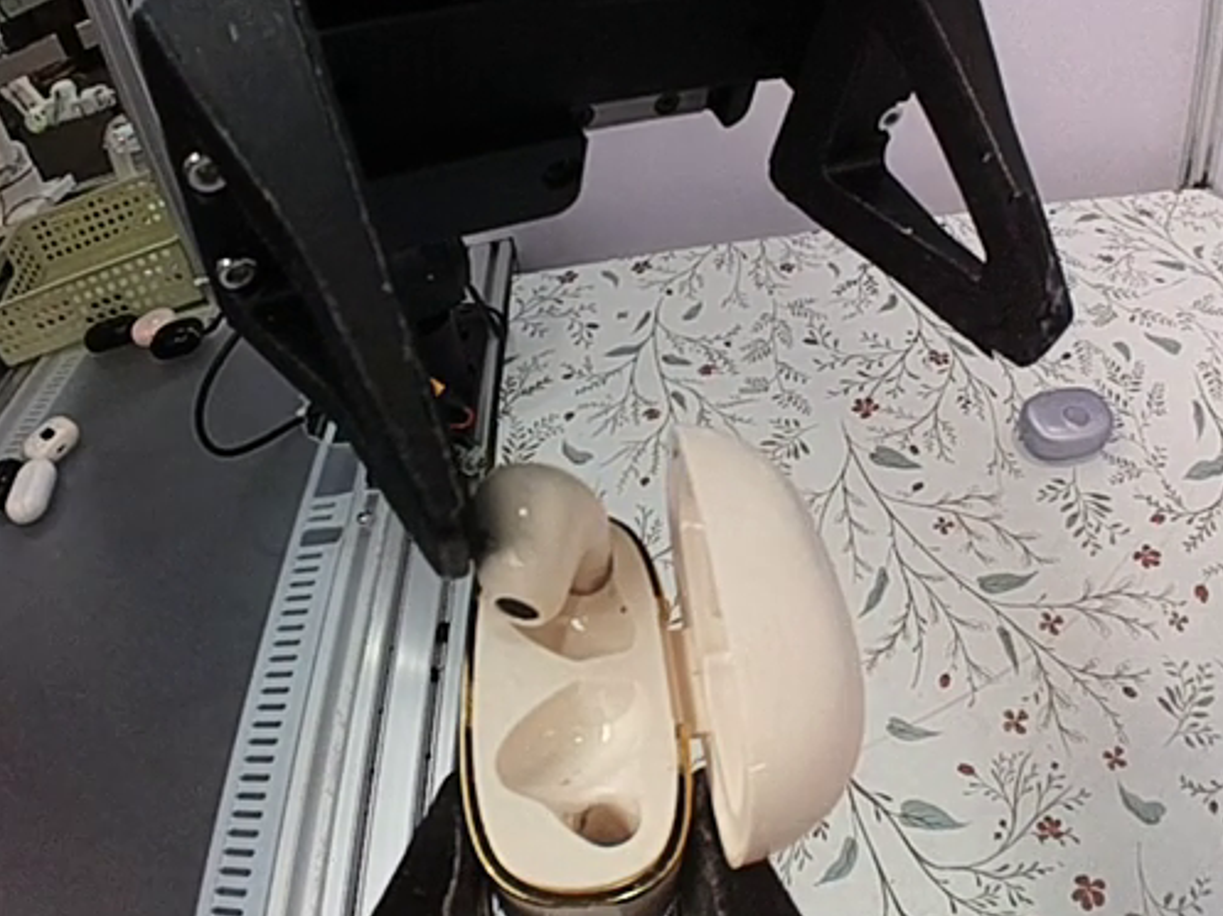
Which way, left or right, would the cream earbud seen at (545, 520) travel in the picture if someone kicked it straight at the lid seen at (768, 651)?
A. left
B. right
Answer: B
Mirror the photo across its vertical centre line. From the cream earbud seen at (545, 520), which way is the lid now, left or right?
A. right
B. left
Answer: B
